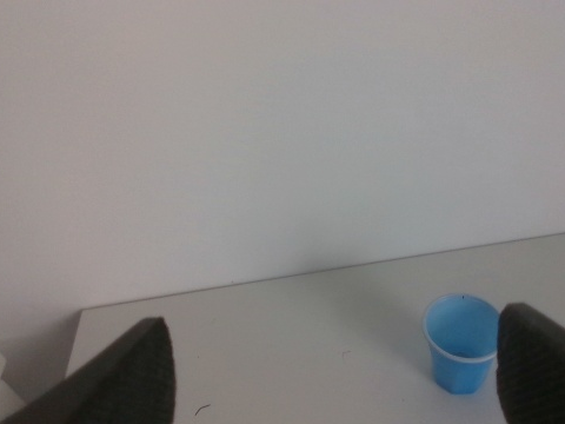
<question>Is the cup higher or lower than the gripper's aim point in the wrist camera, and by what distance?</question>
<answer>Go 236 mm down.</answer>
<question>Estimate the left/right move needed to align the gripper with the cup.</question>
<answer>Around 128 mm to the right.</answer>
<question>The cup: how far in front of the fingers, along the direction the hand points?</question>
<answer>About 324 mm along the axis.</answer>
